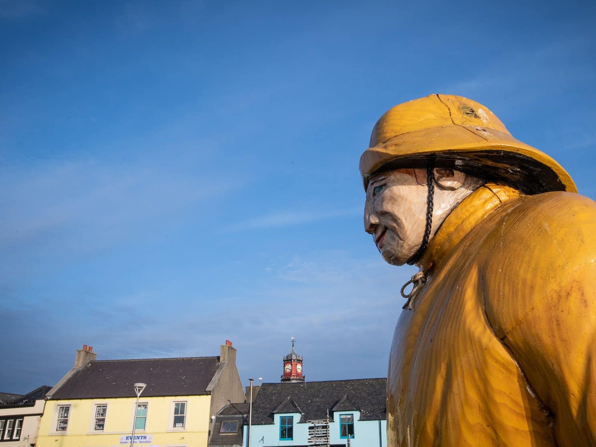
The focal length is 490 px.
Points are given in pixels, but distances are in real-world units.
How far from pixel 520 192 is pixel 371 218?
2.06ft

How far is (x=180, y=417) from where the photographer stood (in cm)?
3168

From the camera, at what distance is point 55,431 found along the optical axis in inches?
1277

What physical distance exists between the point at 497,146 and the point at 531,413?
932 mm

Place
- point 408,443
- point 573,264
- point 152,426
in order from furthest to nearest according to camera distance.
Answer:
point 152,426
point 408,443
point 573,264

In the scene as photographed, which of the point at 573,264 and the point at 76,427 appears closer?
the point at 573,264

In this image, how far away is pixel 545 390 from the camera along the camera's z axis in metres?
1.17

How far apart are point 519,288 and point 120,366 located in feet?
128

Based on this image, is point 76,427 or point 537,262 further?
point 76,427

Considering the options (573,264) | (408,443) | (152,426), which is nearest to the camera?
(573,264)

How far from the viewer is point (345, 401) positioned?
33218 mm

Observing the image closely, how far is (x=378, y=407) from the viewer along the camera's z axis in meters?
32.4

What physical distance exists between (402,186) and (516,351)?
2.81ft

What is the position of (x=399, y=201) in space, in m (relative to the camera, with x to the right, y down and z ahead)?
(0.41, -0.09, 1.92)

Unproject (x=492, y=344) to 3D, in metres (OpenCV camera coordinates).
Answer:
(0.52, 0.33, 1.27)

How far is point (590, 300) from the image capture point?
114cm

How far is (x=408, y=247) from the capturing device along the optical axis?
6.31 ft

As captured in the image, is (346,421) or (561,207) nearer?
(561,207)

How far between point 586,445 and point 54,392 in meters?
38.2

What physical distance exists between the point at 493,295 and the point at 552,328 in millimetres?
191

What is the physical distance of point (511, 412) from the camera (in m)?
1.22

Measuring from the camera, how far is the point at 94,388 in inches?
1336

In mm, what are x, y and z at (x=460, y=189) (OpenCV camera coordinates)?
(647, -135, 1896)
